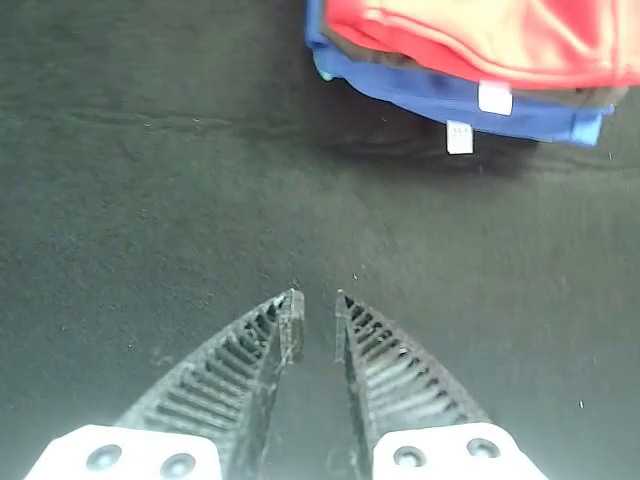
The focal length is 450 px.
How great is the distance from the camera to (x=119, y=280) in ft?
0.878

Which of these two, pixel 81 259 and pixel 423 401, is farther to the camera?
pixel 81 259

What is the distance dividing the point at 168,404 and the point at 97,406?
21.7 centimetres

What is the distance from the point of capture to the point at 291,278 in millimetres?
281

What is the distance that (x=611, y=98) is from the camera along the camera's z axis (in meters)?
0.229

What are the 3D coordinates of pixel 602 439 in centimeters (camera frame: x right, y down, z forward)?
(18.7, 13.7, 31.0)

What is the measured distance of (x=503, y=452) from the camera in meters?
0.075

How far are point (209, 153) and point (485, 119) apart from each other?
16.3cm

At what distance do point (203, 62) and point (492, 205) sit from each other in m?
0.203

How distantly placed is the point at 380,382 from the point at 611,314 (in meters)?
0.281

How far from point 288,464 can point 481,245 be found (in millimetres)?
186

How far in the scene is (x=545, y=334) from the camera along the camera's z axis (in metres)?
0.304

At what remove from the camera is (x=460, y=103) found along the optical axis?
0.253m

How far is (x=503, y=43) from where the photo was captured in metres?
0.208

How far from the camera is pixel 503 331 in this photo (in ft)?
0.983

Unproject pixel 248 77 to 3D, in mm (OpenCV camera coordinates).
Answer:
(-50, -99, 276)

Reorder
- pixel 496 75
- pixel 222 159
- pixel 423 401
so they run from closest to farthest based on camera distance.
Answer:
pixel 423 401 → pixel 496 75 → pixel 222 159

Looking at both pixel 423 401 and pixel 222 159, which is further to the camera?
pixel 222 159

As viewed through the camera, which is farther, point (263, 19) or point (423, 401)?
point (263, 19)

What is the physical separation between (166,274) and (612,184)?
29.9cm

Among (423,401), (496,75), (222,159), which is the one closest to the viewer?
(423,401)

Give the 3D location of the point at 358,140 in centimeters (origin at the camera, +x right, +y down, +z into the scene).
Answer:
(1.7, -6.3, 28.5)

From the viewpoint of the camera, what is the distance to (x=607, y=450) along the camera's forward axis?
1.019 ft
